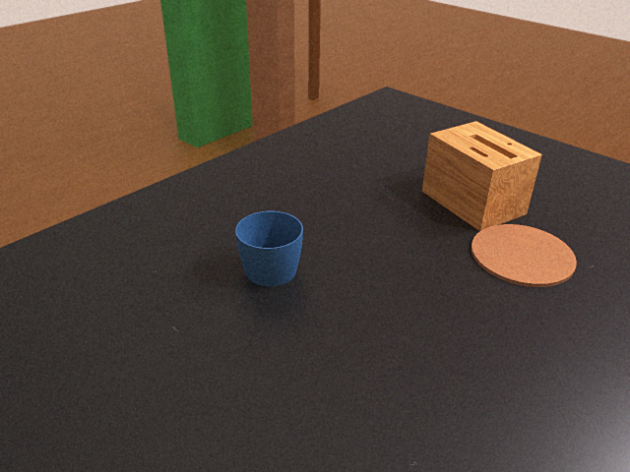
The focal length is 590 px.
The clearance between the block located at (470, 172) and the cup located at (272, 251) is 18.3 centimeters.
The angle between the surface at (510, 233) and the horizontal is 0 degrees.
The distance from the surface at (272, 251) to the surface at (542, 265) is 25.2 centimeters.
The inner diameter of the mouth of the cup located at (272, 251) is 5.6 centimeters.
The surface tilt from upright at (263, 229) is 6 degrees.
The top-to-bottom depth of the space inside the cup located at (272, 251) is 4.1 centimeters.
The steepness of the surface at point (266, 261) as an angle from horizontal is 85 degrees.
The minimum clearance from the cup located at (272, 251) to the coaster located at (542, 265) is 16.6 centimeters.
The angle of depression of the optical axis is 35 degrees.
